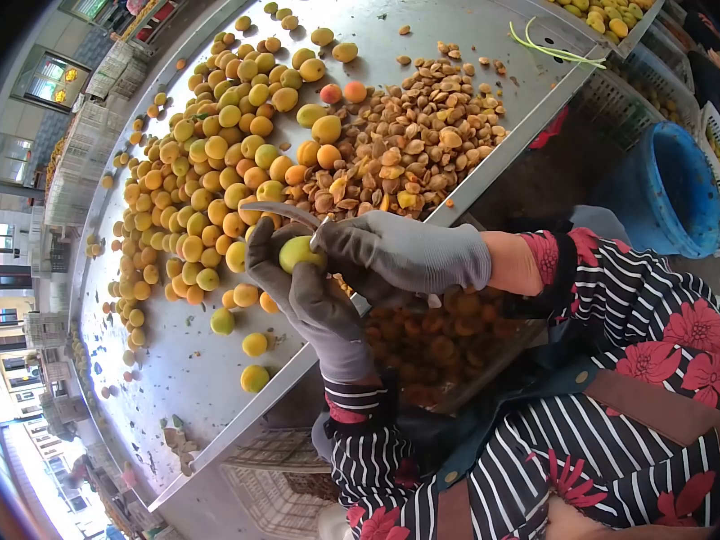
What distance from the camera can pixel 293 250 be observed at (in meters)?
0.226

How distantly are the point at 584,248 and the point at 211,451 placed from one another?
0.703 m

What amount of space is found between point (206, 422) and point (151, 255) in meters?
0.428

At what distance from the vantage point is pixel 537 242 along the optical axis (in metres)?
0.199

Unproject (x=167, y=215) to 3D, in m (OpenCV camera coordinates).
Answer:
(-0.431, -0.123, 0.502)

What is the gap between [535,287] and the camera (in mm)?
206

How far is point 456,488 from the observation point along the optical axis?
0.191 m

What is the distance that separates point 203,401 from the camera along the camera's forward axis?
49.8cm

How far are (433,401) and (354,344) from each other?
386 millimetres

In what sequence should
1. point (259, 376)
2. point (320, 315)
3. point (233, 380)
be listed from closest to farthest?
point (320, 315), point (259, 376), point (233, 380)

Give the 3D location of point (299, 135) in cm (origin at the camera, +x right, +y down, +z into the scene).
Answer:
(-10.9, -23.8, 44.3)

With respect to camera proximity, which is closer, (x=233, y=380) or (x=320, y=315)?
(x=320, y=315)

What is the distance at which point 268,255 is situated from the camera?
0.772 ft

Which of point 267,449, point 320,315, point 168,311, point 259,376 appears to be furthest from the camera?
point 267,449

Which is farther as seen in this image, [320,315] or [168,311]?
[168,311]

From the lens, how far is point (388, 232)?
20.8 cm

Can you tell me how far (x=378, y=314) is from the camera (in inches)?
23.41

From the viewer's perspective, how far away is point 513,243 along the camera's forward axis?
0.659 ft

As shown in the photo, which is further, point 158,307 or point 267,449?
point 267,449

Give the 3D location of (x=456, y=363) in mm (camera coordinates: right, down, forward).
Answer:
(185, 182, 493)

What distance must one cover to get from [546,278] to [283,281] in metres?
0.225

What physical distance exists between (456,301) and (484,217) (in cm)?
34.8

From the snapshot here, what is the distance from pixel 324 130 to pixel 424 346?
0.433 metres
